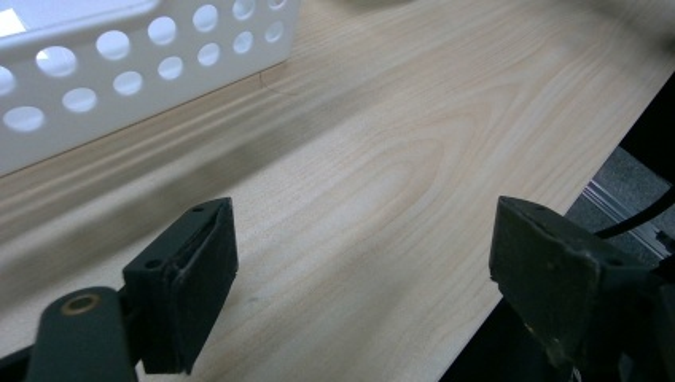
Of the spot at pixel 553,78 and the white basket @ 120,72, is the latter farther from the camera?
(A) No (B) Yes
(A)

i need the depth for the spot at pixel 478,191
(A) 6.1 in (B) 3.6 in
(A)

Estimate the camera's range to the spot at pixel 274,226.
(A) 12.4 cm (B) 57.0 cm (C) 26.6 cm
(A)

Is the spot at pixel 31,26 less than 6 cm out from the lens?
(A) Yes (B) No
(B)

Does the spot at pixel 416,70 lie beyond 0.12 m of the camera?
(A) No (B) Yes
(B)

